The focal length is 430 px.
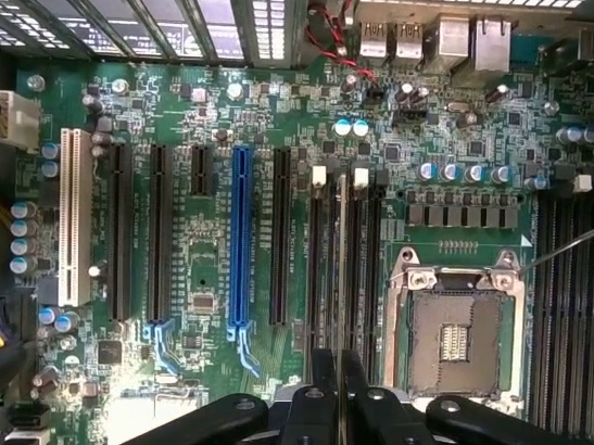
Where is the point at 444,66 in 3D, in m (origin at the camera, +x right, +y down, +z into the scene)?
(0.074, -0.078, 0.215)

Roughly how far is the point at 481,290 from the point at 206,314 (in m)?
0.147

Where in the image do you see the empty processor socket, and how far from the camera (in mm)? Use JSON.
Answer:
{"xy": [454, 330], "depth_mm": 227}

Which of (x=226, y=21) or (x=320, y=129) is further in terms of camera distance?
(x=320, y=129)

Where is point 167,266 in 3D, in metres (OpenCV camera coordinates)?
(-0.066, 0.023, 0.220)

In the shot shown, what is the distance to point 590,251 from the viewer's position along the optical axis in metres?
0.230

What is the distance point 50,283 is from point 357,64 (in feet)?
0.629

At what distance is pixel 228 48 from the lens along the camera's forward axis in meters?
0.207

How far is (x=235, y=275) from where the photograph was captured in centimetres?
21.3

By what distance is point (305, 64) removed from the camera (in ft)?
0.734

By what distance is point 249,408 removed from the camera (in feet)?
0.320

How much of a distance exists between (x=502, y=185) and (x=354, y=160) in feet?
0.268

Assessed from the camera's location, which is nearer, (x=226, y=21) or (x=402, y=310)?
(x=226, y=21)

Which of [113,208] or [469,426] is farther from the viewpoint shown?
[113,208]

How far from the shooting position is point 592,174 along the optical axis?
8.96 inches

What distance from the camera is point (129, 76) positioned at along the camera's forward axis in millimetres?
221

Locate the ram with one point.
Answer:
(341, 292)

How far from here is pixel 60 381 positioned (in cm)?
22.0

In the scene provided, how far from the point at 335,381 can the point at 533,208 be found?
170 mm
